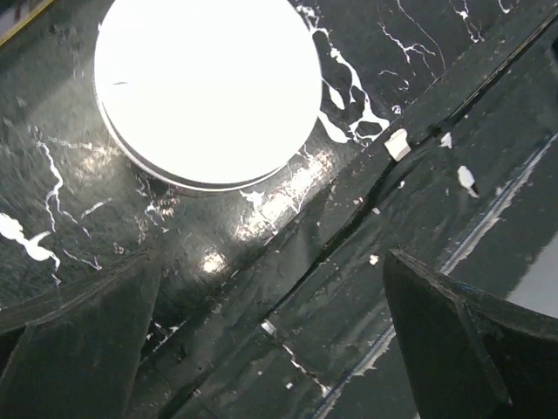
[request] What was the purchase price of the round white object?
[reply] The photo cannot show this.
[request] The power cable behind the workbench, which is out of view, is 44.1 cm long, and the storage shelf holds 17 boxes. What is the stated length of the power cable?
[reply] 44.1 cm.
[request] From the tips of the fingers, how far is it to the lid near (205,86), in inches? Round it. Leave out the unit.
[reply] 3
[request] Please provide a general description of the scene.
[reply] A plain, round white object rests on a glossy black surface with white marble-like veining. Two dark gripper fingers reach in from the bottom corners, and small pale fragments are scattered near a dark seam that runs diagonally across the view.
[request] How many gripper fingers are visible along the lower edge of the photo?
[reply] Two.
